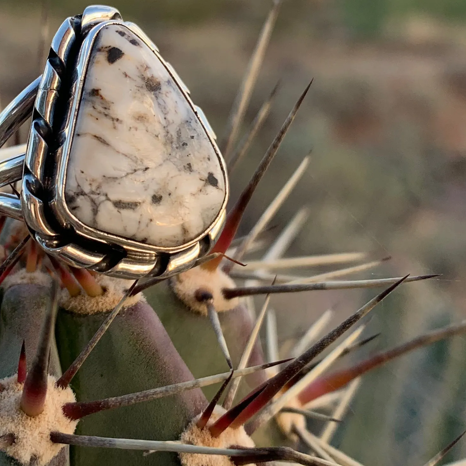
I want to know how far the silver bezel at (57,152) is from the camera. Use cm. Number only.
11.2

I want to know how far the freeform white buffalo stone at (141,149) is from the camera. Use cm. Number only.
11.2

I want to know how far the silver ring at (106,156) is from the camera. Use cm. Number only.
11.2

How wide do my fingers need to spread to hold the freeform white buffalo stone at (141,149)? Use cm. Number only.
1.4

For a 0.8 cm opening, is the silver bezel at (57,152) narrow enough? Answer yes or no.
no

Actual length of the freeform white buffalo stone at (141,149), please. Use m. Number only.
0.022

